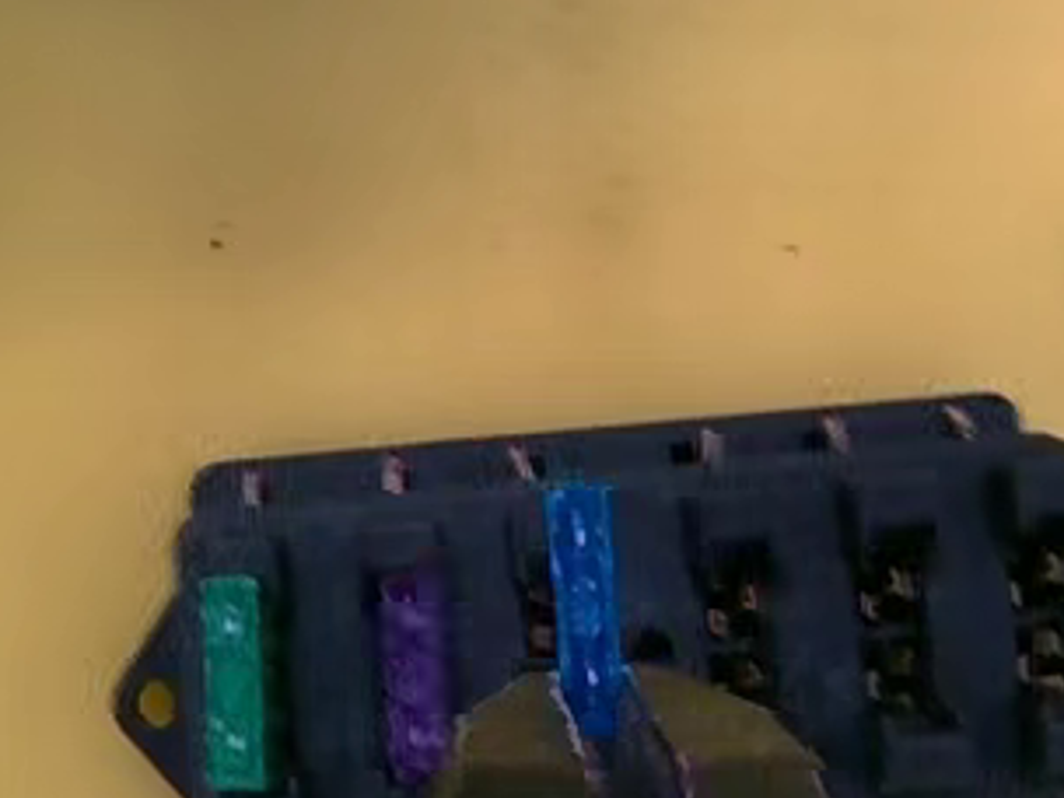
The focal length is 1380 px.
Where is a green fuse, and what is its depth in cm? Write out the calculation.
Location: (229, 684)
Edges: (224, 574), (246, 794)
Apparent size = sqrt((246 - 224)^2 + (794 - 574)^2) = 221 px
Actual size: about 2.3 cm
Distance from the camera = focal length * actual size / apparent size = 1380 * 2.3 / 221 = 14.4 cm
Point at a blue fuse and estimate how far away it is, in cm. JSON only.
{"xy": [579, 586], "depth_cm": 11.8}
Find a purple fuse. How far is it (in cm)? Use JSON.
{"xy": [407, 677], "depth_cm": 14.9}
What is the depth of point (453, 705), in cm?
15.0
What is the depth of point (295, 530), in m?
0.150
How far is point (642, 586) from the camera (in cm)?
15.1
